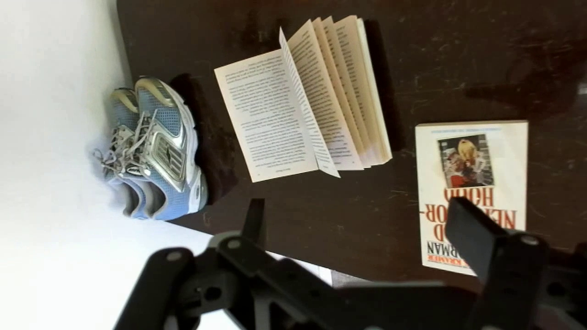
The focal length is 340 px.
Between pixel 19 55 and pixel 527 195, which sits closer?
pixel 527 195

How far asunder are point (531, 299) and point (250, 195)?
55.0 cm

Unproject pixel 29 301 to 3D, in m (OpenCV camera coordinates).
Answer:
(-0.499, 0.251, 0.630)

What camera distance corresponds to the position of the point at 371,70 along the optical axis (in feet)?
1.235

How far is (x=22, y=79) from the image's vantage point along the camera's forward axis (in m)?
0.606

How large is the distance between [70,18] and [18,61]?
0.429 ft

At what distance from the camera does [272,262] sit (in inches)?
3.89

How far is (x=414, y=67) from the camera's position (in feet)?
1.270

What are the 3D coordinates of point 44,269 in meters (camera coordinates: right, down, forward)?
(-0.483, 0.197, 0.647)

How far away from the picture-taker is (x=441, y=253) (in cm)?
41.2

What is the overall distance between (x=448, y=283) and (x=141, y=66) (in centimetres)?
67.7

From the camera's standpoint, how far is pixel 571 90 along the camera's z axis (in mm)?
314

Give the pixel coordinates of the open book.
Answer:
(302, 101)

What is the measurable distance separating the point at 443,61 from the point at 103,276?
0.775 metres

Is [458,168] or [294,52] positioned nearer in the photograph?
[458,168]

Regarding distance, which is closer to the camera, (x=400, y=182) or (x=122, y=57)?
(x=400, y=182)

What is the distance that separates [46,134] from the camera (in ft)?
2.105

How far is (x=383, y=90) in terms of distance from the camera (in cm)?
41.6
